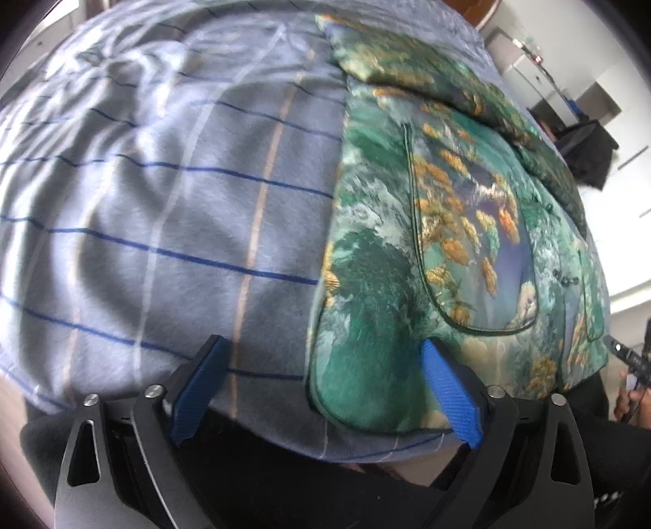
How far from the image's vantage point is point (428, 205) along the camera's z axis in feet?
0.43

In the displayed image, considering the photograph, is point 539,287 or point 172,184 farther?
point 539,287

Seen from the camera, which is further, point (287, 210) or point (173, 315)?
point (287, 210)

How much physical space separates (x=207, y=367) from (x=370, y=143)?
0.15m

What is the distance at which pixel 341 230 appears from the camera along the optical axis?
4.54 inches

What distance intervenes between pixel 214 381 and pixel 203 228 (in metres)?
0.07

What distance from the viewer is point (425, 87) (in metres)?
0.19

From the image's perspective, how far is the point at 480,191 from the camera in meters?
0.16

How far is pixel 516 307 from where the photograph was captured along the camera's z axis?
0.454 ft

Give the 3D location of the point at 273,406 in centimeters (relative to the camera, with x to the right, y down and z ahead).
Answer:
(-2.4, 6.4, 10.4)

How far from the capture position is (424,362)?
0.335 ft

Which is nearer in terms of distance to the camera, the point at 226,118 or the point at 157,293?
the point at 157,293

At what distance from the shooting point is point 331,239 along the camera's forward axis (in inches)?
4.68

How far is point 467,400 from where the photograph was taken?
0.212ft

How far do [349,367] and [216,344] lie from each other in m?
0.06

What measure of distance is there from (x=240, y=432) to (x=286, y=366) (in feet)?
0.14

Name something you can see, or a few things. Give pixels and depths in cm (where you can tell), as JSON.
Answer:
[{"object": "grey-blue striped duvet", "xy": [162, 212], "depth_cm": 10.8}, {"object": "white cabinet", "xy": [529, 68]}, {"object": "large green jacket", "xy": [427, 227], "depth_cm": 12.6}]

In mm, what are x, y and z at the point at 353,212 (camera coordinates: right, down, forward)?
(14, -27, 116)
